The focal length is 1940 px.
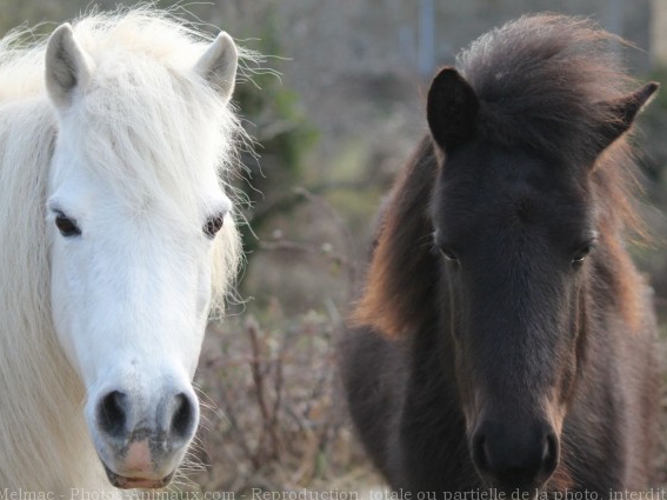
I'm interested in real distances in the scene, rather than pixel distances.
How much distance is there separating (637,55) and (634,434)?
44.9 metres

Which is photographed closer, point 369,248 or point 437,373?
point 437,373

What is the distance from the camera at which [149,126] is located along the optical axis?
5.20 m

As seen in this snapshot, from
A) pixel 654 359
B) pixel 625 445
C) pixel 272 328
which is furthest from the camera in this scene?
pixel 272 328

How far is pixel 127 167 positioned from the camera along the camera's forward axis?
5.09m

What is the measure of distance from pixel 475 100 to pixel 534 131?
22 cm

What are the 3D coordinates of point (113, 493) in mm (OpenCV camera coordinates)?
(-674, 747, 5953)

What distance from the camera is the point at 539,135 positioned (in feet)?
19.2

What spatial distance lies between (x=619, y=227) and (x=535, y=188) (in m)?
1.29

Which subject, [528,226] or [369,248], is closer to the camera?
[528,226]

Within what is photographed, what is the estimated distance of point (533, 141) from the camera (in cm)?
584

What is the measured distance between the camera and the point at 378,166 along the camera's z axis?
29.5 metres

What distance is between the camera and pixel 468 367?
569cm

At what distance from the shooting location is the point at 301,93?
2533cm

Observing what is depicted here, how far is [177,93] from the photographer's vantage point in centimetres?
542

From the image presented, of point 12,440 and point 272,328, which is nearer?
point 12,440

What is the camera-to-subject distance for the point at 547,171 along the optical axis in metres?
5.74

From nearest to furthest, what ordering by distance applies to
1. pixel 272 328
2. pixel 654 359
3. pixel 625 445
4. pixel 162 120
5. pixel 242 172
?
pixel 162 120 < pixel 625 445 < pixel 654 359 < pixel 272 328 < pixel 242 172

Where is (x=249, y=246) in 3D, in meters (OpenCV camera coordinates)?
(-0.67, -0.03, 15.60)

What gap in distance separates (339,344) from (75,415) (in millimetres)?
3849

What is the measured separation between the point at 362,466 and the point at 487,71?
5232 millimetres

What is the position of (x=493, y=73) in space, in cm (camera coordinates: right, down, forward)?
(52, -58, 633)

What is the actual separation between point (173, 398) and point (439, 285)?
212 centimetres
